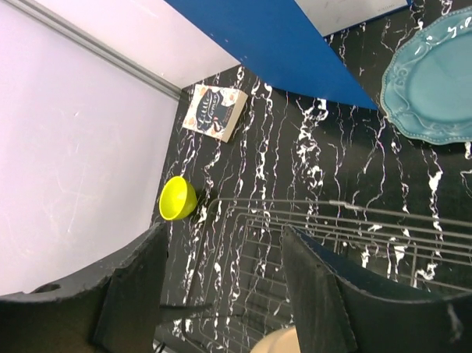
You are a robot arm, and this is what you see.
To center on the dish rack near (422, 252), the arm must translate right.
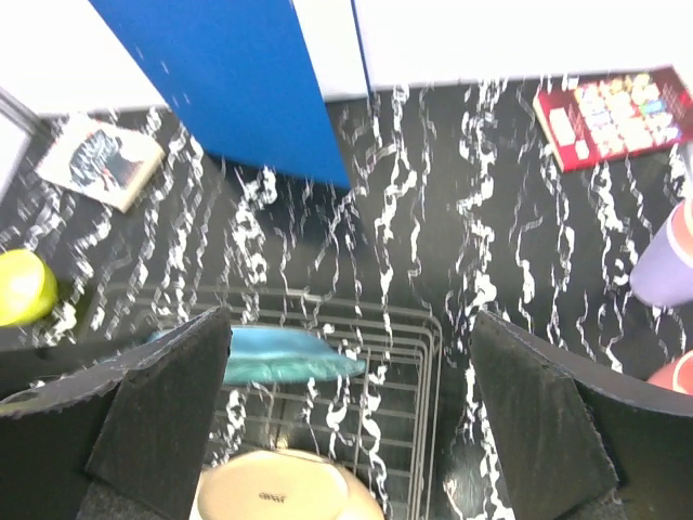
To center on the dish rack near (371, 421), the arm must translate right.
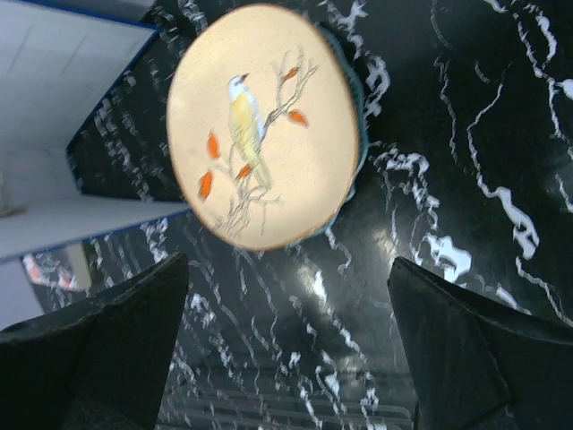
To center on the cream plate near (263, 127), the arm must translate left.
